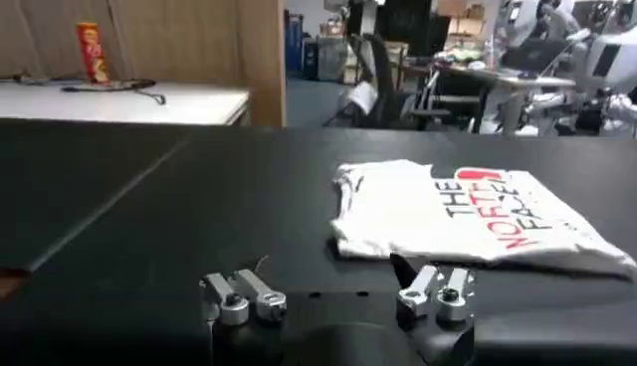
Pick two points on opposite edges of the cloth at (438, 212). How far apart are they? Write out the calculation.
Real size ≈ 29.9 cm
Endpoints: (340, 205), (590, 224)
Size in pixels = √((590 − 340)² + (224 − 205)²) = 251 px
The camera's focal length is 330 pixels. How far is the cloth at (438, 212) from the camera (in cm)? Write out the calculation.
Depth = focal length × real size / size in pixels = 330 × 29.9 / 251 = 39.3 cm
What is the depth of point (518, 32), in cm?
265.5
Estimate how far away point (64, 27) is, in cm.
136.6
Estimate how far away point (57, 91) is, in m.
1.13
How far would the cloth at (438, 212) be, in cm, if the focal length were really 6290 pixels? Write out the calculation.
Depth = focal length × real size / size in pixels = 6290 × 29.9 / 251 = 749.3 cm
